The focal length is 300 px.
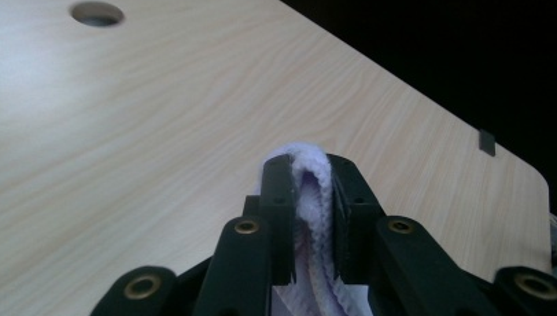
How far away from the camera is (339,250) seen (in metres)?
0.084

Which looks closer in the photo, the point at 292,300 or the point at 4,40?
the point at 292,300

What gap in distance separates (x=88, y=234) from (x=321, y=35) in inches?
15.11

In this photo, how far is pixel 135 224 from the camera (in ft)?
0.642

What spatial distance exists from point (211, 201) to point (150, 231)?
0.154ft

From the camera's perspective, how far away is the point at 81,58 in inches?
10.69

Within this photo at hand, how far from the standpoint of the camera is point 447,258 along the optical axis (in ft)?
0.192

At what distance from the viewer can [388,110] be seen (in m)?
0.367

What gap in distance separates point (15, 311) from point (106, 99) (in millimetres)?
162

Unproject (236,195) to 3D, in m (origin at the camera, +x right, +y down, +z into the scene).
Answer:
(-0.032, 0.029, 0.232)

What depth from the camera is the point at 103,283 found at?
170 millimetres

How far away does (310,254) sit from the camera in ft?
0.313

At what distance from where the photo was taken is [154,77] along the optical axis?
11.17 inches

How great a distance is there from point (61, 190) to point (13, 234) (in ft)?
0.113

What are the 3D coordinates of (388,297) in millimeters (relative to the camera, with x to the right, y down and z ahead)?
(25, 31, 66)

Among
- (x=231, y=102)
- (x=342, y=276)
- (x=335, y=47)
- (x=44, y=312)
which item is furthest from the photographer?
(x=335, y=47)

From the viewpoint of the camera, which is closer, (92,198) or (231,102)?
(92,198)

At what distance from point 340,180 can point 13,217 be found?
0.201 m

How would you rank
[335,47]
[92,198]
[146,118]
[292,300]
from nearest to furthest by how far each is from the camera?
1. [292,300]
2. [92,198]
3. [146,118]
4. [335,47]

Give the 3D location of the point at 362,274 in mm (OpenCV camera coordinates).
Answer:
(23, 31, 80)

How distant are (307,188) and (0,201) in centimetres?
19.8

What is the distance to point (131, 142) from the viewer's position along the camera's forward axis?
0.765 ft

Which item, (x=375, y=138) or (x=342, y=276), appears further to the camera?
(x=375, y=138)
